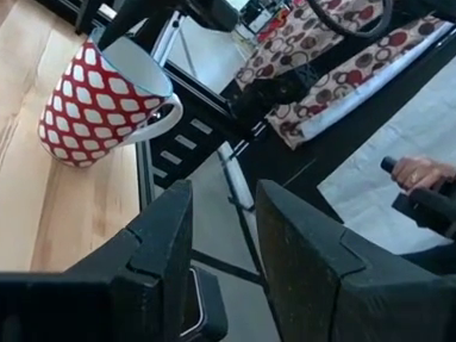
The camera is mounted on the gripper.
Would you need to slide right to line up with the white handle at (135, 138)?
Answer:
No
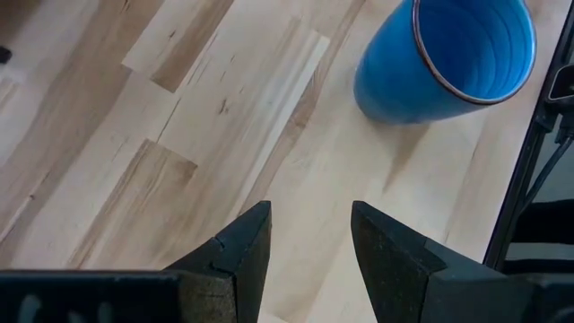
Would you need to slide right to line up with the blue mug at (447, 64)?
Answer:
Yes
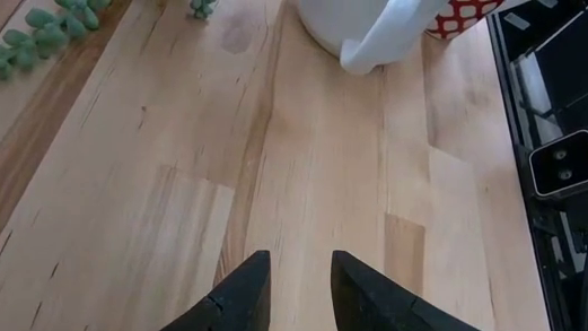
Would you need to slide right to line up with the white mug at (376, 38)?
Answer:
Yes
